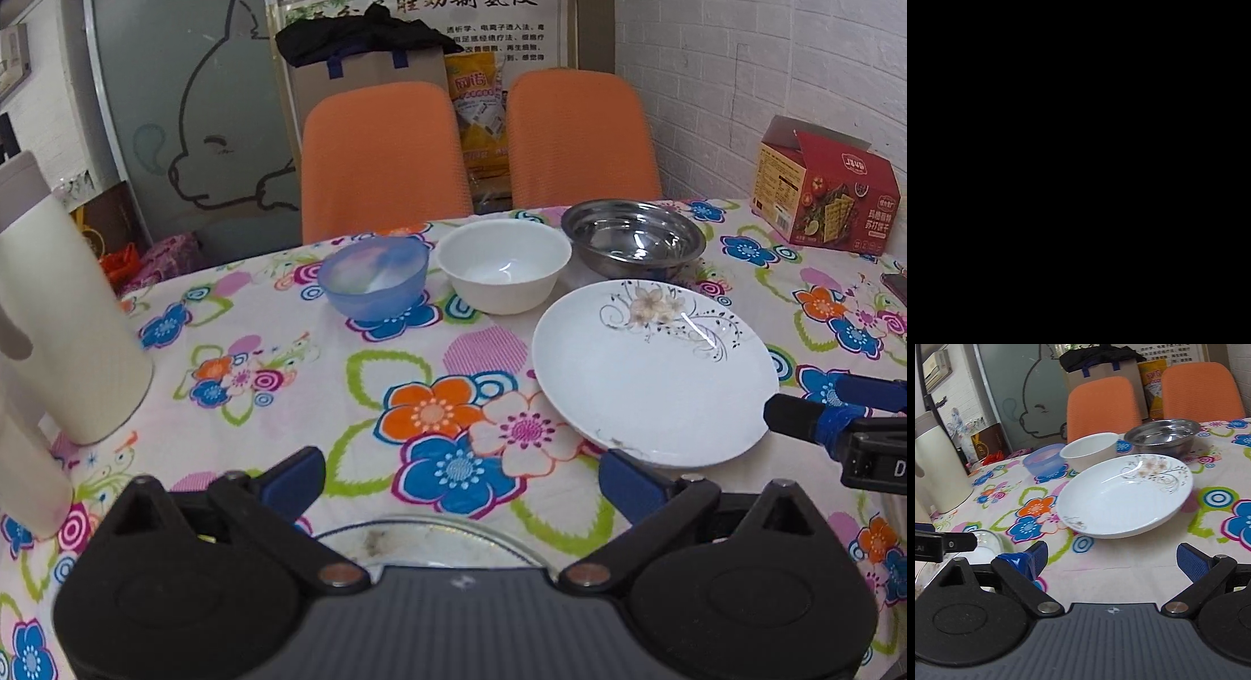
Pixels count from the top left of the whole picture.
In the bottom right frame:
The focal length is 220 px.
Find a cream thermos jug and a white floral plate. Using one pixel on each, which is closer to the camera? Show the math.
Cream thermos jug: pixel (936, 463), depth ≈ 39.9 cm
White floral plate: pixel (1125, 496), depth ≈ 31.6 cm
Comparison: 31.6 < 39.9
Closer: white floral plate
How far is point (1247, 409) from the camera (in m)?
1.022
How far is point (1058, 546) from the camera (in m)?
0.257
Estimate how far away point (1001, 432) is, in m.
1.660
